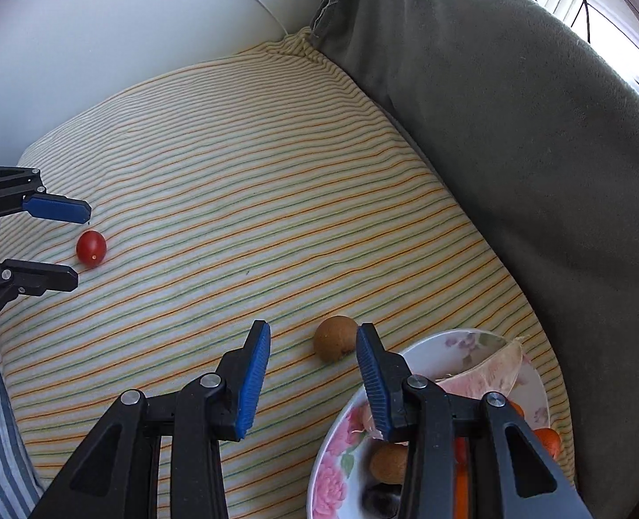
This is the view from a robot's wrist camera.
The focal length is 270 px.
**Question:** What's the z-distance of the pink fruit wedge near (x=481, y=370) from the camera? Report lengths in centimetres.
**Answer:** Close to 12.6 centimetres.

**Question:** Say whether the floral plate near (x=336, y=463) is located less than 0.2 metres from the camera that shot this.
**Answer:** Yep

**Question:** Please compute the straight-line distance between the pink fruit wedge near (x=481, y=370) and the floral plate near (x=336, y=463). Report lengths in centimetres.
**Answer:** I get 9.4 centimetres.

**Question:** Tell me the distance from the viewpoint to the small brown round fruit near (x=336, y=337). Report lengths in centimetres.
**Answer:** Depth: 13.8 centimetres.

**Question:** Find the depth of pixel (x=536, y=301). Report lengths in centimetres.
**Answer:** About 17.4 centimetres.

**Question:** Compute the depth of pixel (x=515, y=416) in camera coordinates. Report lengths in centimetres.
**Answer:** 5.3 centimetres.

